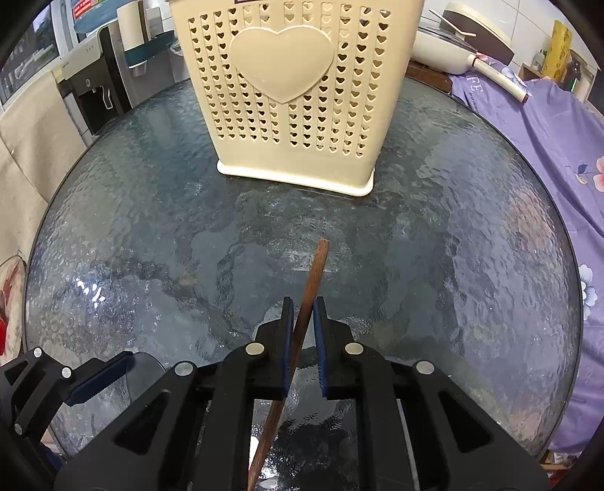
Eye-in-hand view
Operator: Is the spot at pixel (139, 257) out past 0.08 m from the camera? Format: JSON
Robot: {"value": true}
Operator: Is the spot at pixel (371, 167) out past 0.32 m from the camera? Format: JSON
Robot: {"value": false}
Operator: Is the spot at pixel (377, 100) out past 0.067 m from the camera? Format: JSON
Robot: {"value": true}
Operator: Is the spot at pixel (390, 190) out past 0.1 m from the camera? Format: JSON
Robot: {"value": true}
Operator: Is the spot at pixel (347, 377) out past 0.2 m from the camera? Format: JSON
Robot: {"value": false}
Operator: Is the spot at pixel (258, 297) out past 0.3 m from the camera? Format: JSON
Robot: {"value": false}
